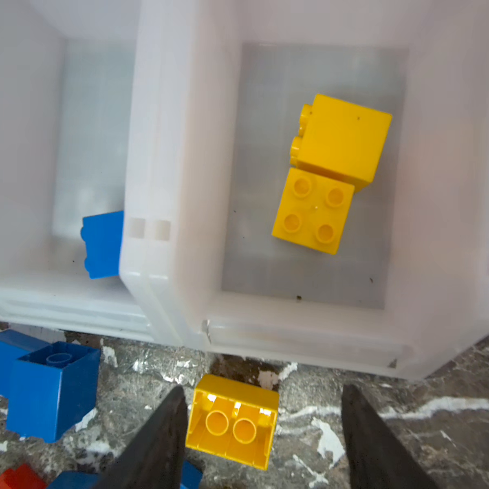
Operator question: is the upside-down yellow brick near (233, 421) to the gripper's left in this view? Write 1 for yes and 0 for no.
1
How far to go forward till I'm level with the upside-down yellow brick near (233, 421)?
3 cm.
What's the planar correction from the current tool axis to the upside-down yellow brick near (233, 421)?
Left by 2 cm, down by 7 cm.
